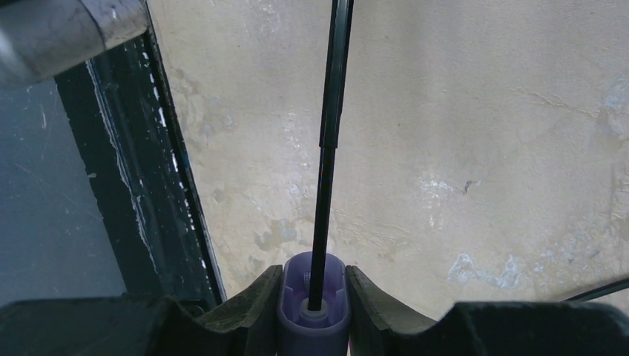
What is the distance between the camera and the spot at pixel (314, 58)? (in cm)

~26.6 centimetres

Does the spot at pixel (426, 95) lie farther from the camera than the spot at pixel (111, 93)?

No

Please report the distance between the lens and the spot at pixel (142, 156). (in cm)

~32.6 centimetres

I'm trying to tell which is farther from the camera, the spot at pixel (472, 280) or the spot at pixel (90, 274).

The spot at pixel (90, 274)

What's the z-distance of the spot at pixel (68, 184) from the camera? (in cm)

~35.4 centimetres

Using depth, how far is the spot at pixel (314, 58) from the spot at pixel (426, 95)? (in cm)

~9.5 centimetres

